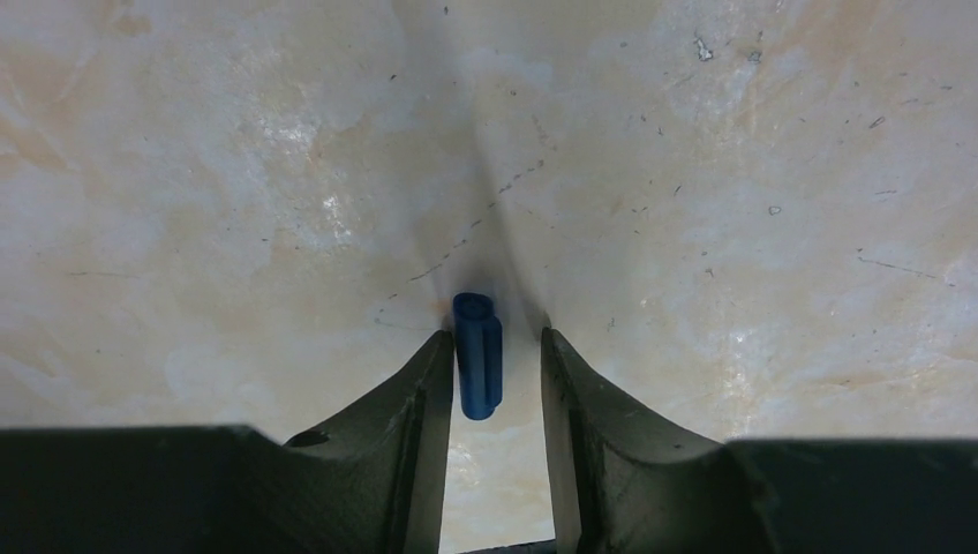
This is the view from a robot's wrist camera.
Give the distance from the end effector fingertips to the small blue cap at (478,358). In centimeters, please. 0.8
